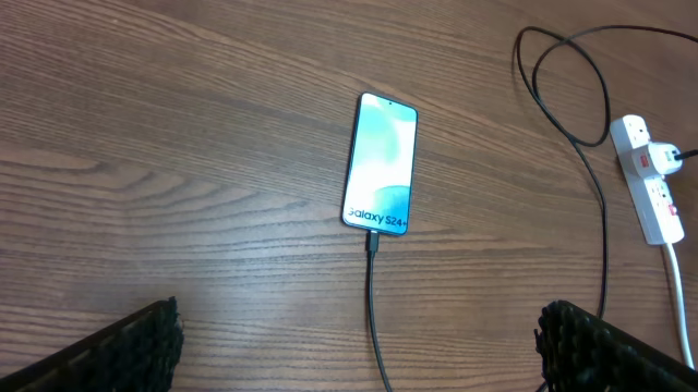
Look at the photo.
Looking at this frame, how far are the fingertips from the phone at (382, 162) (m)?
0.308m.

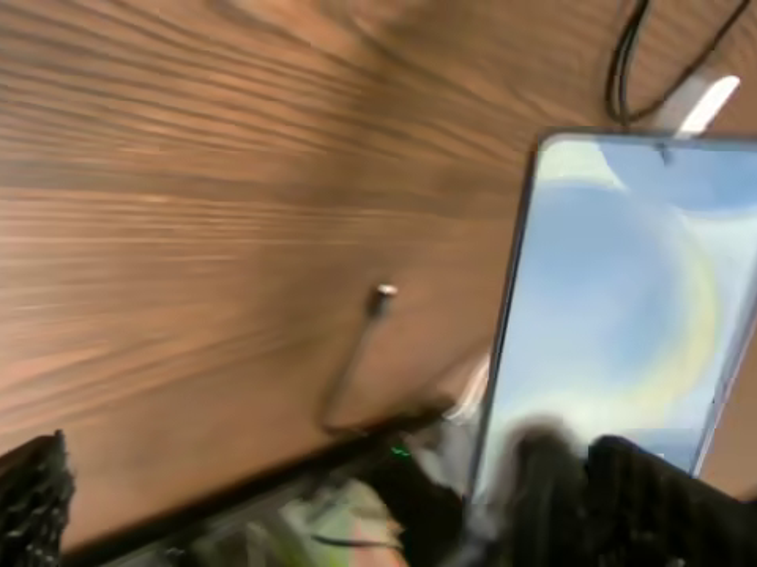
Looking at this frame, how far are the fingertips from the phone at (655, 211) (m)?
0.136m.

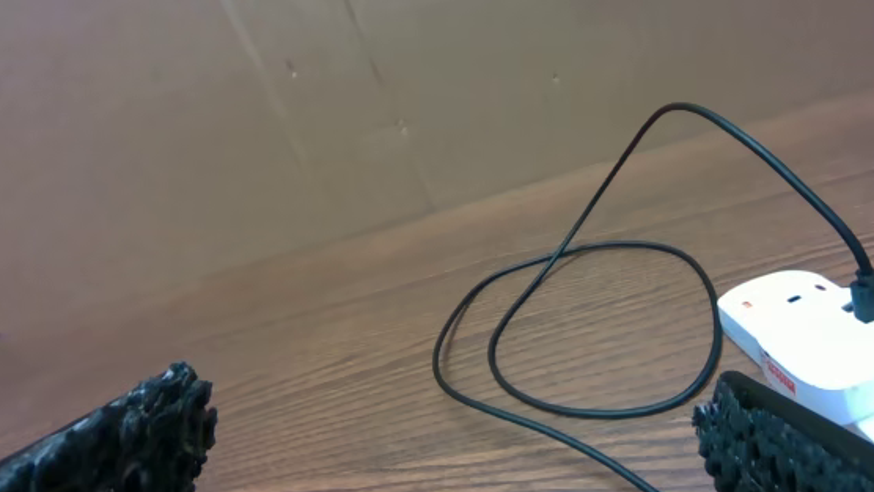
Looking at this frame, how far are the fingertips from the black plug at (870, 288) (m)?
0.219m.

